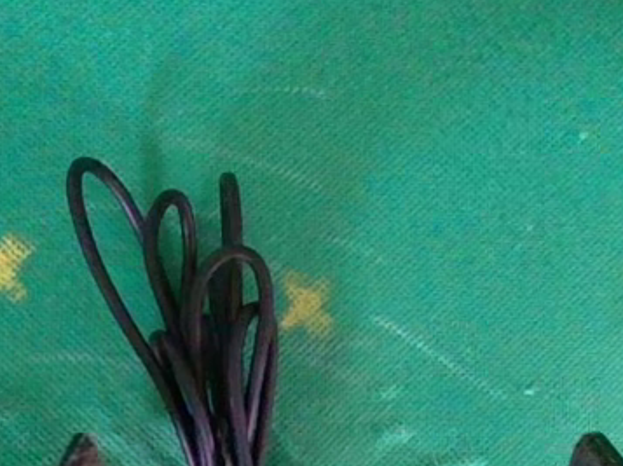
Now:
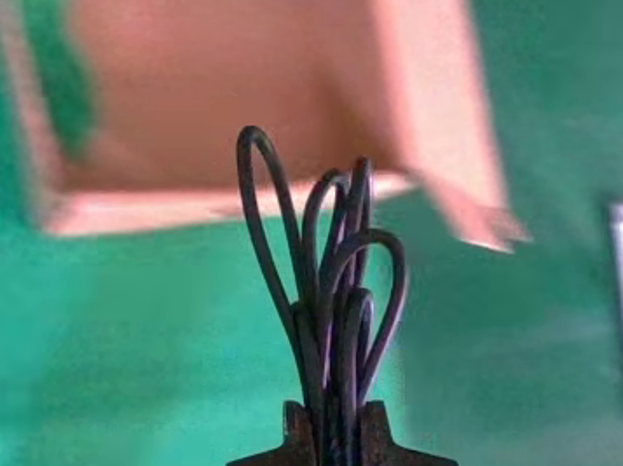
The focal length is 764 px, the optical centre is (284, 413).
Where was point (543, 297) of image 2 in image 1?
out of view
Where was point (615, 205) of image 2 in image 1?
out of view
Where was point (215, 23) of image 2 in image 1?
out of view
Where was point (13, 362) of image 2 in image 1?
out of view
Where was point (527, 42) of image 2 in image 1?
out of view
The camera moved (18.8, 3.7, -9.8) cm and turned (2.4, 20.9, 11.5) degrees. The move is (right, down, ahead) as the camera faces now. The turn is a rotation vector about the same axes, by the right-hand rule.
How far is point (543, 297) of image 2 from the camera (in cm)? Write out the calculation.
Same point in image 1: out of view, so can't triangulate
Estimated depth: about 48.7 cm
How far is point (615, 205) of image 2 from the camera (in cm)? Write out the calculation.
Same point in image 1: out of view, so can't triangulate
Estimated depth: about 52.2 cm
